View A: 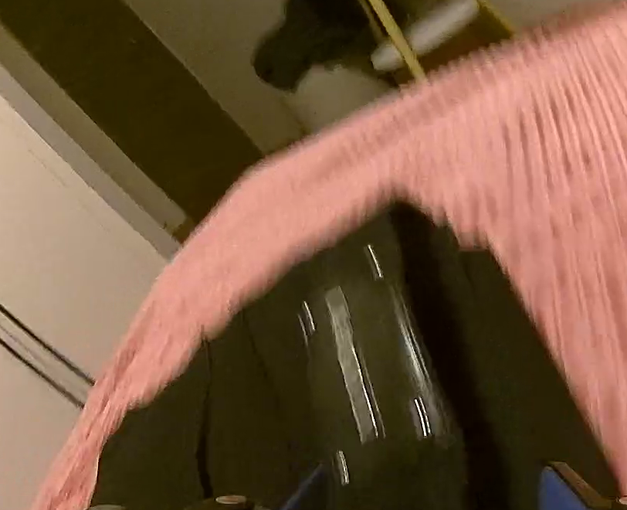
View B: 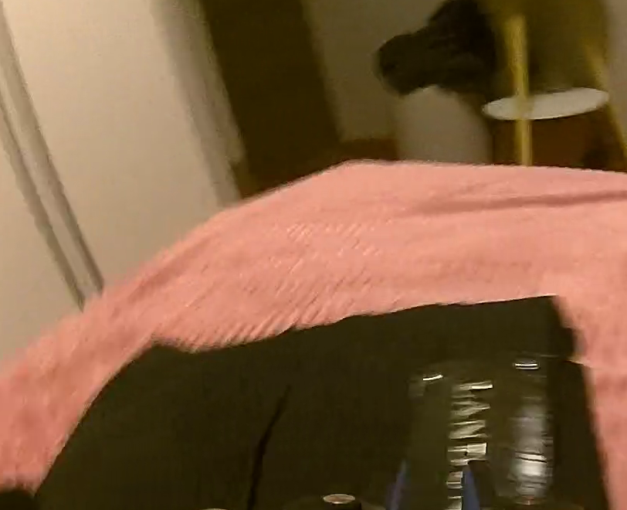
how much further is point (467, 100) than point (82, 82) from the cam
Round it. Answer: about 49 cm
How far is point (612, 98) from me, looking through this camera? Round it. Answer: about 171 cm
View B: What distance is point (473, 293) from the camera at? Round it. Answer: about 40 cm
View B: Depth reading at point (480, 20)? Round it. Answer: about 182 cm
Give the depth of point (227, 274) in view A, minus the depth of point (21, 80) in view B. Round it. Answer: -68 cm
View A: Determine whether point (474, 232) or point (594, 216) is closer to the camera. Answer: point (594, 216)
